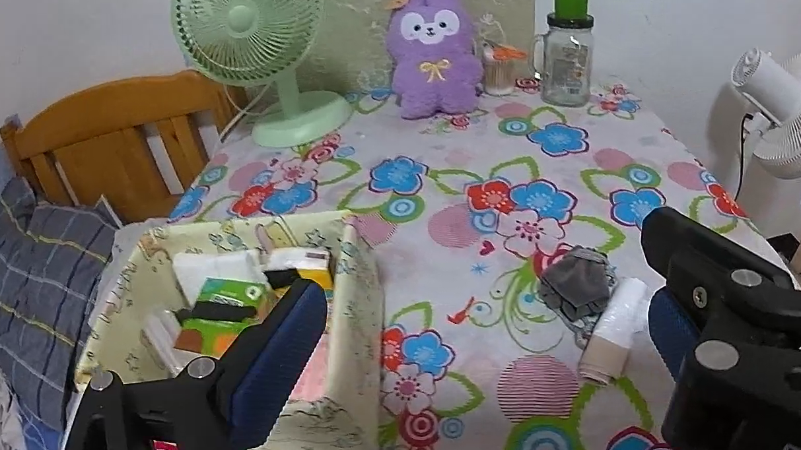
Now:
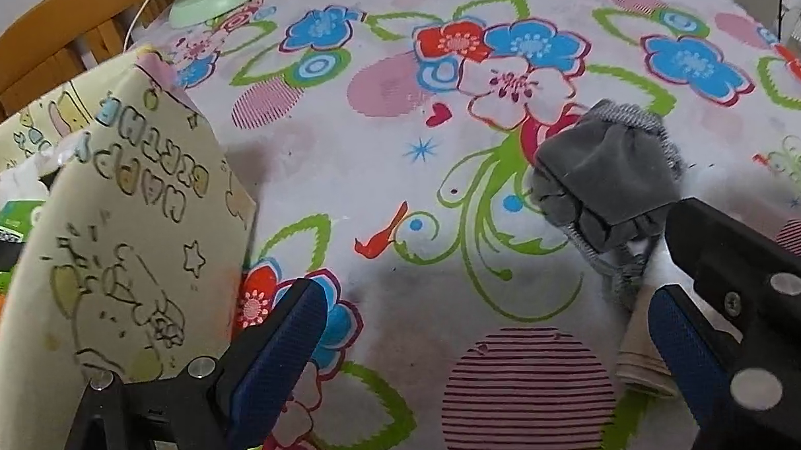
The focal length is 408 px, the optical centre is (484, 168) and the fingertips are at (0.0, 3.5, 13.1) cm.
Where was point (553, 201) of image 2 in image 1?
[549, 297]
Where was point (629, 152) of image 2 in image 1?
[587, 273]
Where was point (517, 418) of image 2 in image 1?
[533, 395]
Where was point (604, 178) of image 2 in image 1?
[574, 285]
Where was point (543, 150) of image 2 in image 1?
[545, 271]
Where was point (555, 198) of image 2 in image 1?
[550, 295]
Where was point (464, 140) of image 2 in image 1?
[502, 264]
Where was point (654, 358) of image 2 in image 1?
[598, 365]
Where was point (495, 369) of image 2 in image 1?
[522, 373]
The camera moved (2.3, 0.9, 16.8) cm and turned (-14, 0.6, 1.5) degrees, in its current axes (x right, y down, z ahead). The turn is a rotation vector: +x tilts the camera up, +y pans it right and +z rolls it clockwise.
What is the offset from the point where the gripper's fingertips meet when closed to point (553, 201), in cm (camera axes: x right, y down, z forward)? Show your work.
Same point in image 1: (549, 297)
Lens distortion: too large to triangulate
Depth by eye ≈ 15.7 cm
Right of the camera = (x - centre x) · depth / focal length = (553 - 484) · 15.7 / 408 = 2.7 cm
Down from the camera = (y - centre y) · depth / focal length = (201 - 168) · 15.7 / 408 = 1.3 cm
From the fingertips = (right, down, depth) - fingertips = (2.7, 1.3, 15.7) - (0.0, 3.5, 13.1) = (2.7, -2.2, 2.6) cm
Between the fingers? no
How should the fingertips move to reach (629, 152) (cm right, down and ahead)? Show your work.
Same point in image 1: (587, 273)
Lens distortion: small
Without the rotation = (587, 273) rotated by (14, -0.6, -1.5) degrees = (581, 168)
Disparity in x = 581 - 629 = -48 px
Pixels from centre = 581 - 484 = 97 px
Depth = (focal length · move right - pixels from centre · move ahead) / disparity = (408 · 2.3 - 97 · 16.8) / (-48) = (938.4 - 1629.6) / (-48) = -691.2 / (-48) = 14.4 cm
Right of the camera ≈ 5.4 cm
Down from the camera ≈ -0.6 cm
From the fingertips = (right, down, depth) - fingertips = (5.4, -0.6, 14.4) - (0.0, 3.5, 13.1) = (5.4, -4.1, 1.3) cm
Between the fingers? no
